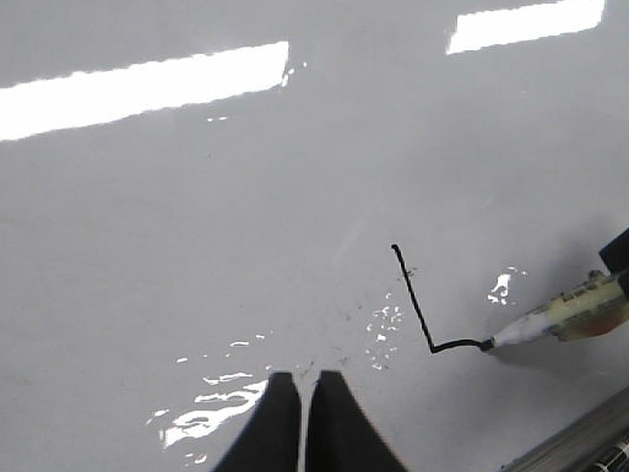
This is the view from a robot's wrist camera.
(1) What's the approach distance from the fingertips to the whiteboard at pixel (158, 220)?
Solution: About 16.0 centimeters
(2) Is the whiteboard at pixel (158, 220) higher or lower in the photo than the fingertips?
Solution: Higher
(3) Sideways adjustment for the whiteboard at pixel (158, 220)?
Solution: Left 6.3 centimeters
